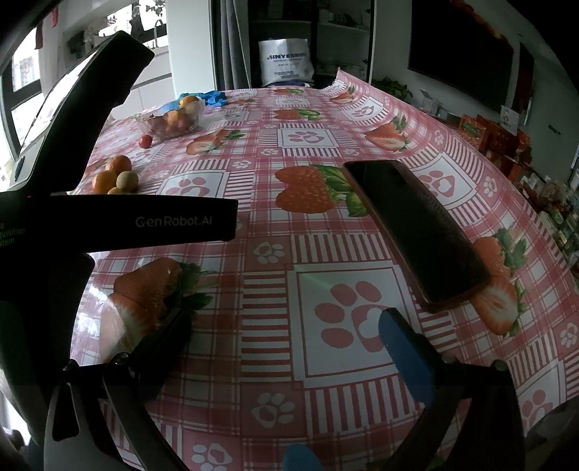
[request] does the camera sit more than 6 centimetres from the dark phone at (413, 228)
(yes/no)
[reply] Yes.
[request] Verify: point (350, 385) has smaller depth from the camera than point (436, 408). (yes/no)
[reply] No.
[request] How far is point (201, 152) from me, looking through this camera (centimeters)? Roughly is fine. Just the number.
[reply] 25
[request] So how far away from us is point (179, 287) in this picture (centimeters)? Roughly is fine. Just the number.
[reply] 13
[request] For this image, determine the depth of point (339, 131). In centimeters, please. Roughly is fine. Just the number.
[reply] 29
